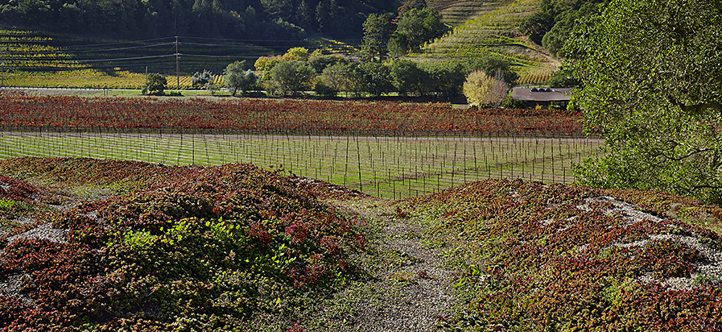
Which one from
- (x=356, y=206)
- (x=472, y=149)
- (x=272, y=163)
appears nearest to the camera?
(x=356, y=206)

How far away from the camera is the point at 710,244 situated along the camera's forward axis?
45.9 feet

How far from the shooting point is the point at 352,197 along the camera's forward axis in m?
28.9

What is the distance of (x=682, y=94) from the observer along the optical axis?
71.1ft

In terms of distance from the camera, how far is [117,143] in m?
46.8

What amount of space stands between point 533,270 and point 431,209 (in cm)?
915

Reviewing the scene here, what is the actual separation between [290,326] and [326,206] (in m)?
10.3

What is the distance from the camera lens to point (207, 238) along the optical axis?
15128 mm

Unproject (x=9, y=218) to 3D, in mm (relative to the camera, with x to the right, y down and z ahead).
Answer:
(-10747, 1604, 19955)

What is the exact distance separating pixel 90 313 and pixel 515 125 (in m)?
54.8

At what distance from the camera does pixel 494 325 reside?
42.0 feet

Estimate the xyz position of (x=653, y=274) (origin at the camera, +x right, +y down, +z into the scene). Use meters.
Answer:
(5.56, 2.06, 12.68)

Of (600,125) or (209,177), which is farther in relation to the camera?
(600,125)

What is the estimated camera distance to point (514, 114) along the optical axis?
69.7 m

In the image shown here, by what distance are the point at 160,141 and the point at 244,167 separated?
25734mm

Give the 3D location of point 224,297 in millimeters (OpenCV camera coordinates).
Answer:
(-2741, 2626, 13151)

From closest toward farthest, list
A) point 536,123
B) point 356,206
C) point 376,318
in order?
point 376,318, point 356,206, point 536,123

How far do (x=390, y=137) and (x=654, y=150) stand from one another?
30.7 metres

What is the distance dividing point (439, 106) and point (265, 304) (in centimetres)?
6645

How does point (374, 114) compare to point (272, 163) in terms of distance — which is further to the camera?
point (374, 114)

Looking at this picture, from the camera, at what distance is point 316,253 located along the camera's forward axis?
16379 millimetres

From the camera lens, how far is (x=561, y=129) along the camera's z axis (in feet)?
200

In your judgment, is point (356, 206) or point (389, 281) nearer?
point (389, 281)
